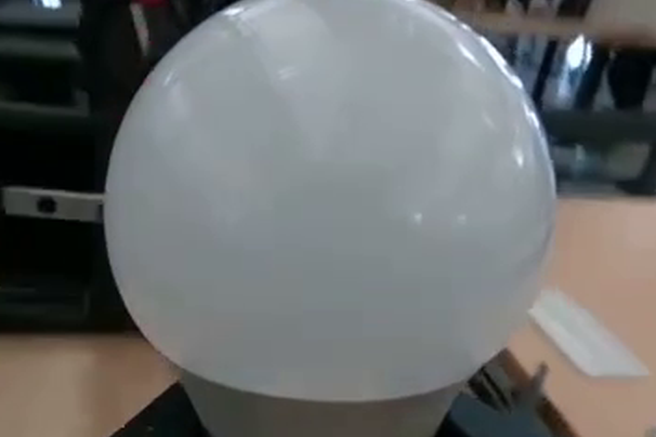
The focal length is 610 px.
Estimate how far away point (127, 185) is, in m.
0.065
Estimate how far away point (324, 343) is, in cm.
5.8
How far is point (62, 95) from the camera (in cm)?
91.1
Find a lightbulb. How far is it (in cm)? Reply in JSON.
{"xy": [331, 201], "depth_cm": 5.6}
